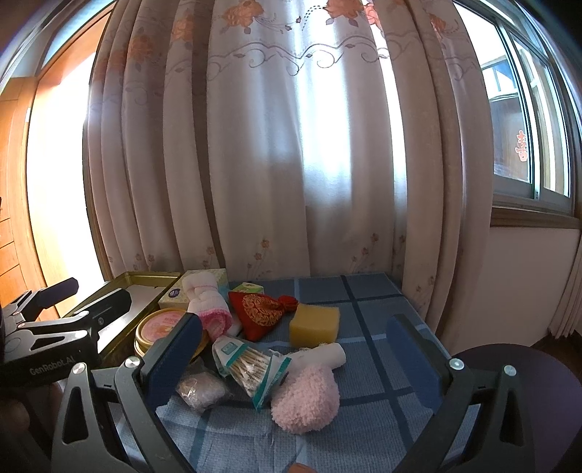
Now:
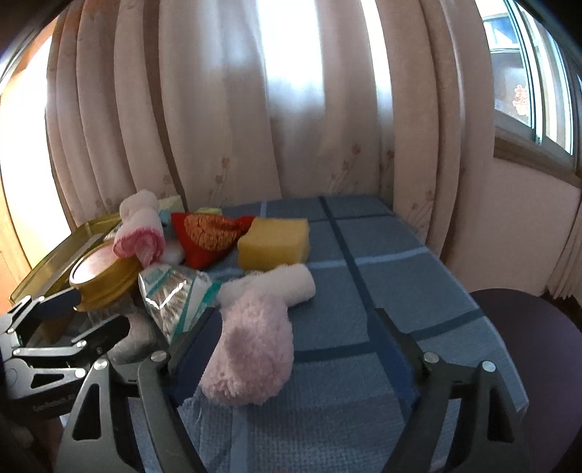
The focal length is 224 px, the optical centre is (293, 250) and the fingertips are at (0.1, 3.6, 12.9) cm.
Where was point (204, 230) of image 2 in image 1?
[259, 310]
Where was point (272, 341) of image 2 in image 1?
[329, 395]
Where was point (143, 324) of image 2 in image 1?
[217, 381]
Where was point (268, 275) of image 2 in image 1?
[314, 351]
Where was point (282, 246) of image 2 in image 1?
[323, 330]
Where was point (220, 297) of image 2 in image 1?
[288, 367]
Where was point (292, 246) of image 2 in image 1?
[330, 331]
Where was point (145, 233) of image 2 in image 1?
[220, 314]
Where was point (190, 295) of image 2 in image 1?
[269, 367]
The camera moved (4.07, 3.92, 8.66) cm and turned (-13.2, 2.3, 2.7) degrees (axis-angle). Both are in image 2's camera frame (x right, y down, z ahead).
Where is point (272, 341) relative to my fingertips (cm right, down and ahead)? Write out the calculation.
Match in image 1: (329, 395)
Lens distortion: too large to triangulate
Estimated depth: about 10.6 cm
Right of the camera: about -1.1 cm
Down from the camera: about 4.6 cm
Offset = (right, down, depth) - fingertips = (-1.1, 4.6, 10.6) - (0.1, 3.6, 12.9) = (-1.2, 1.0, -2.3) cm
Between the fingers? yes
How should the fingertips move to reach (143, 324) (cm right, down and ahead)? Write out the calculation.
Match in image 1: (217, 381)
Lens distortion: too large to triangulate
Estimated depth: about 15.8 cm
Right of the camera: about -13.3 cm
Down from the camera: about 6.5 cm
Offset = (right, down, depth) - fingertips = (-13.3, 6.5, 15.8) - (0.1, 3.6, 12.9) = (-13.4, 2.9, 2.9) cm
Between the fingers? no
